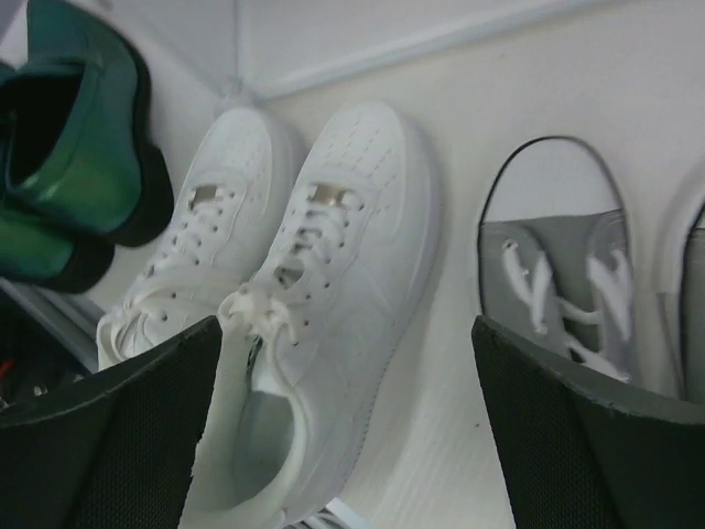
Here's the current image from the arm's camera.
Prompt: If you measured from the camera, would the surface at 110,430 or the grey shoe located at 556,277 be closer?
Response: The surface at 110,430

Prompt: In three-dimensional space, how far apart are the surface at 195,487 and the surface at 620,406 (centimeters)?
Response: 22.0 cm

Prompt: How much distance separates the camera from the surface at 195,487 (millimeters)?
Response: 226 mm

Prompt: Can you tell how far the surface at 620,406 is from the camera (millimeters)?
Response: 73 mm

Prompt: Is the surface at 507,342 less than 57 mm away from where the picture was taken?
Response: No

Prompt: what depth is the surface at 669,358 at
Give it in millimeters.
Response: 237 mm

